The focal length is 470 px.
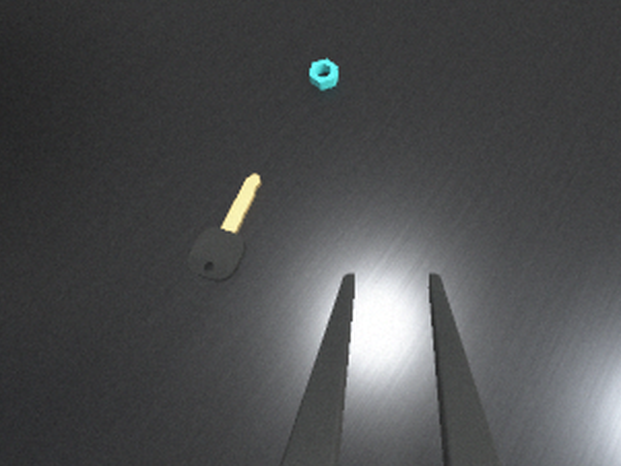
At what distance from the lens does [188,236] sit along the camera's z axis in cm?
22.1

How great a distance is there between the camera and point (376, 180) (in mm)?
215

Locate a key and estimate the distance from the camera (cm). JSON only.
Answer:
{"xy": [223, 240], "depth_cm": 21.4}

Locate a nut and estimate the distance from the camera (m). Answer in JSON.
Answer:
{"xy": [320, 69], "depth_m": 0.236}

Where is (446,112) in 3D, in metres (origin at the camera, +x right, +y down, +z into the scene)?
(0.068, -0.060, 0.221)

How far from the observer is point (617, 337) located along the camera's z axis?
0.177 metres

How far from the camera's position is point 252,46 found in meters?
0.251

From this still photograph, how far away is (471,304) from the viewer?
191 millimetres

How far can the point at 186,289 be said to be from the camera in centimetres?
21.4

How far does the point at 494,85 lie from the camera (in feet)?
0.727

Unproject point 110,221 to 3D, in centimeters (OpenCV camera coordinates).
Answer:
(-8.4, -0.7, 22.9)

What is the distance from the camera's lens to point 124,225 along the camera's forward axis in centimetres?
22.8
